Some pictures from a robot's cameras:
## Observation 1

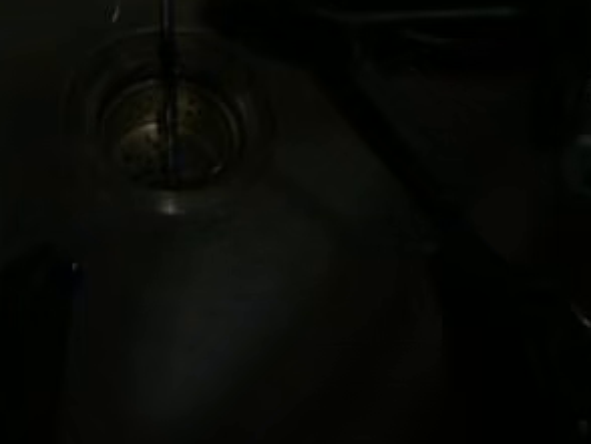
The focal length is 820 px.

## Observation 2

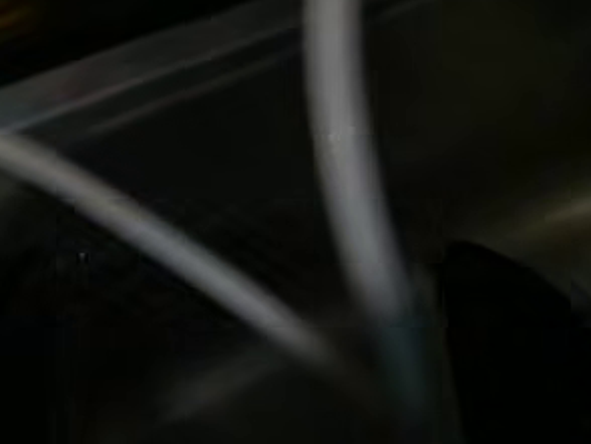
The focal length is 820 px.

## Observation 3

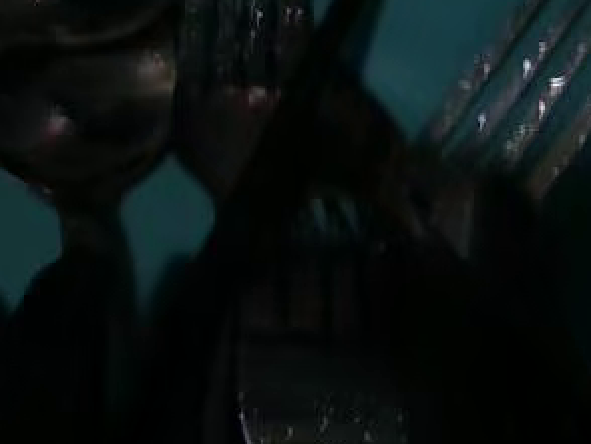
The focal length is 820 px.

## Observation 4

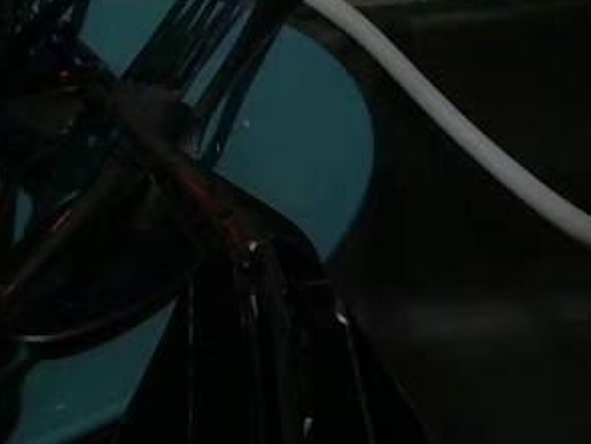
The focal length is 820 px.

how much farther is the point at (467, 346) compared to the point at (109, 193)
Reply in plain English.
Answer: 11.6 inches.
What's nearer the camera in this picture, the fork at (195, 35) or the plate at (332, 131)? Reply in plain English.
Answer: The plate is closer to the camera.
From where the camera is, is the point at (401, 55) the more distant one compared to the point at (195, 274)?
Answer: yep
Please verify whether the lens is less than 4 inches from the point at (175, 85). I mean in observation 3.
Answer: nope
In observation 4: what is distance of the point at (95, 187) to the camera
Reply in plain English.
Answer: Roughly 7.0 inches from the viewpoint.
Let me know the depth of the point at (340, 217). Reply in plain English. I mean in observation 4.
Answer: 5.7 inches, roughly.
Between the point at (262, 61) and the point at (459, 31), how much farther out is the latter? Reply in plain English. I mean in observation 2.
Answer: by 2.2 inches
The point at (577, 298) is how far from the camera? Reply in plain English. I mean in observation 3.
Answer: Estimated at 5.0 inches.
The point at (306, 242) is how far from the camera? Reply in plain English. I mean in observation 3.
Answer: I'd estimate 4.4 inches.
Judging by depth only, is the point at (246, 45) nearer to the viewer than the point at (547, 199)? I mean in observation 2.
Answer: yep
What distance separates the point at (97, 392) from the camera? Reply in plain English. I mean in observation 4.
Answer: About 4.6 inches.
